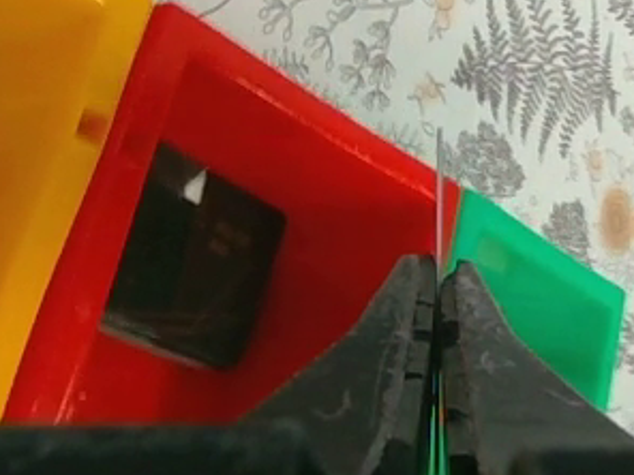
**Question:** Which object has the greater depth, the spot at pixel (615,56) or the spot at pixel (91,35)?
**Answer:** The spot at pixel (615,56).

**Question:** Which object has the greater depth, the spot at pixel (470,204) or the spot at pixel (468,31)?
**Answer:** The spot at pixel (468,31).

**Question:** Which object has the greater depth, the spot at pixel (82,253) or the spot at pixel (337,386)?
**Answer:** The spot at pixel (82,253).

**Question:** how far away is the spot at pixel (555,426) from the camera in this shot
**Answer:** Approx. 82 mm.

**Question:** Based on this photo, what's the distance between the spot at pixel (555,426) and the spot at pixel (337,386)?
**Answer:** Approx. 22 mm.

